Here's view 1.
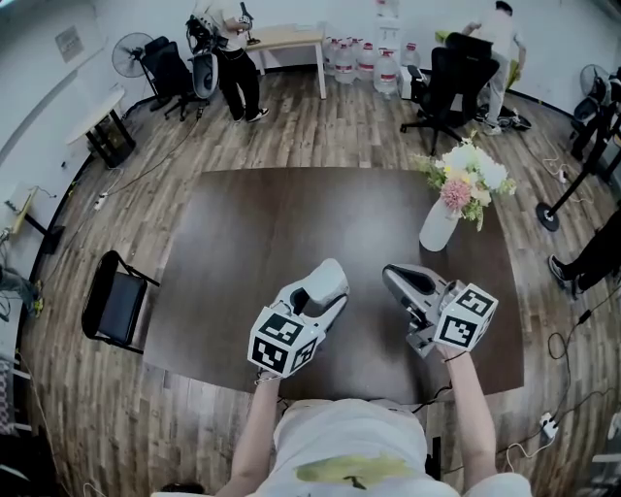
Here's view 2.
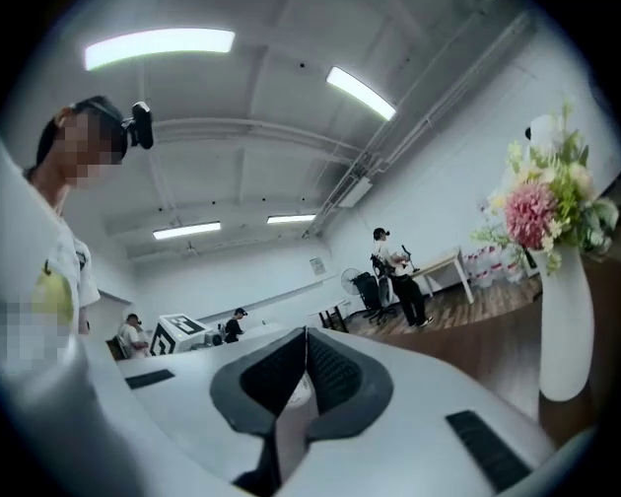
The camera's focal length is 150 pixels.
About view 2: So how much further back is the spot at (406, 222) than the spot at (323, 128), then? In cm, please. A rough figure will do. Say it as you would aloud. Fifty-nine centimetres.
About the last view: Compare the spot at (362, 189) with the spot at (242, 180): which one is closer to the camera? The spot at (242, 180).
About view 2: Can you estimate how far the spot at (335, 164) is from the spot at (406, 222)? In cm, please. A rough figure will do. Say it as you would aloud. One hundred ninety-two centimetres.
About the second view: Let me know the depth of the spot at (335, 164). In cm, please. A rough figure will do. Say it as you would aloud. Two hundred ninety-six centimetres.
